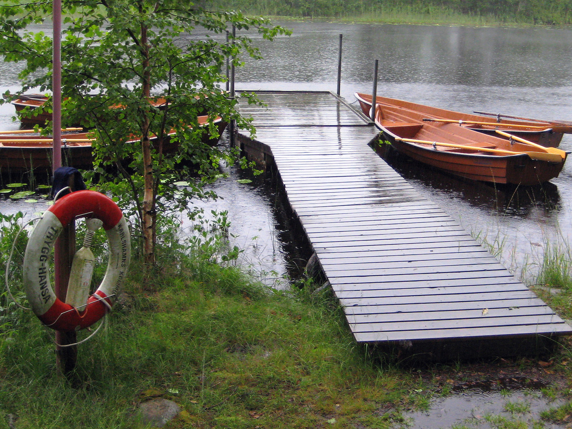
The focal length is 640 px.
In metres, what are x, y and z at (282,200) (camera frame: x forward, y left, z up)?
(9.06, 0.04, 0.20)

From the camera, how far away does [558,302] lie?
16.2 ft

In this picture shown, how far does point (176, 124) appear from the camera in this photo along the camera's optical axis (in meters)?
4.84

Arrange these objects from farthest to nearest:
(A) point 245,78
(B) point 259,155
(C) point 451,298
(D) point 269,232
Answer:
1. (A) point 245,78
2. (B) point 259,155
3. (D) point 269,232
4. (C) point 451,298

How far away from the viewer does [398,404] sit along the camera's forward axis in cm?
352

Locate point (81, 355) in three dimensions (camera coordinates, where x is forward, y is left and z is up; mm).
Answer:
(3626, 1129, -779)

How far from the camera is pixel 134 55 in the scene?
15.2ft

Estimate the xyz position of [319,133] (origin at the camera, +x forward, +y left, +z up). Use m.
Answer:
(10.57, -0.56, 1.33)

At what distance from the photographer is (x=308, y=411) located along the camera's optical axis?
11.2 feet

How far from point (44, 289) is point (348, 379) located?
1764mm

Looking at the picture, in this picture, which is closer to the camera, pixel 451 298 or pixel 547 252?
pixel 451 298

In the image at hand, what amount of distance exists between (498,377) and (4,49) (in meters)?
3.68

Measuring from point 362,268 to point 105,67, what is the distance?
239cm

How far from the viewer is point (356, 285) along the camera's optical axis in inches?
186

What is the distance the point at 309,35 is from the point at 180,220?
27.3 m

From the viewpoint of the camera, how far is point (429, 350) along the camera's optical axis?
12.9 ft

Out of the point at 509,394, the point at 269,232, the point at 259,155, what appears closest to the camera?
the point at 509,394

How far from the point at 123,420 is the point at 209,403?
0.47 meters

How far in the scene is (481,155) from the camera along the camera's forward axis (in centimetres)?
979

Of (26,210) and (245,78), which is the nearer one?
(26,210)

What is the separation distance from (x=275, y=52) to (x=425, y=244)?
71.5ft

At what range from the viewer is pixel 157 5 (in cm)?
455

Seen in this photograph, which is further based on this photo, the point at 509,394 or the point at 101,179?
the point at 101,179
